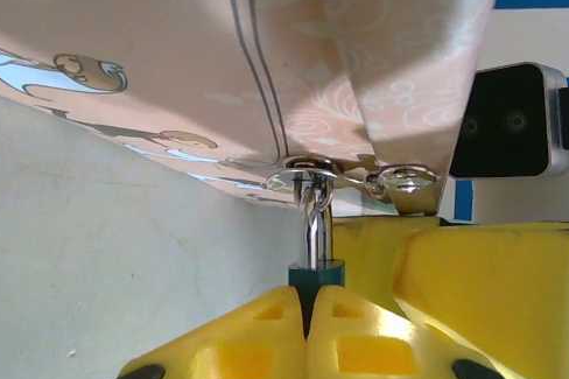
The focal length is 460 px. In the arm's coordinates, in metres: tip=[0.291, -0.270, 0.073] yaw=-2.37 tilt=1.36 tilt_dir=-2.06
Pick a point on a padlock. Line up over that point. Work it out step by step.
Padlock: at (315, 271)
Spot straight below the gripper: (307, 313)
Offset right in the picture ≈ 0.002 m
Offset up in the picture ≈ 0.008 m
Picture right, in the arm's axes = (cos(yaw), sin(yaw)) = (cos(-2.37), sin(-2.37)) = (-0.717, -0.697)
Picture up, in the arm's axes = (-sin(yaw), cos(yaw)) = (0.697, -0.717)
Move = offset right × picture right + offset up × picture up = 0.002 × (-0.717, -0.697) + 0.008 × (0.697, -0.717) = (0.004, -0.007) m
Target = tip + move = (0.291, -0.270) + (0.004, -0.007) = (0.295, -0.277) m
Distance to move = √(0.004² + (-0.007)²) = 0.008 m
Lined up already (within 0.02 m)? 0.008 < 0.02, so yes
